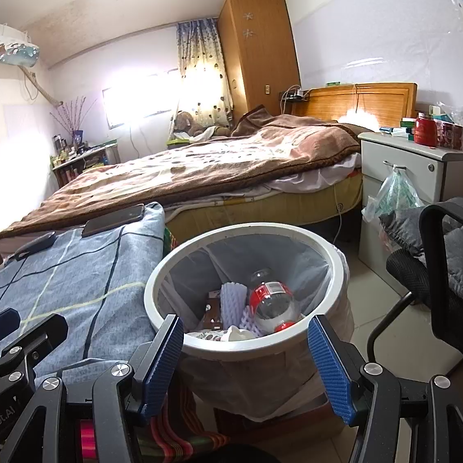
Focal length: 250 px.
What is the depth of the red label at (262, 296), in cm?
32.5
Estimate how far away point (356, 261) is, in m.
1.078
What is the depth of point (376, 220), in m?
0.793
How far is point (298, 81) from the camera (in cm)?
191.3
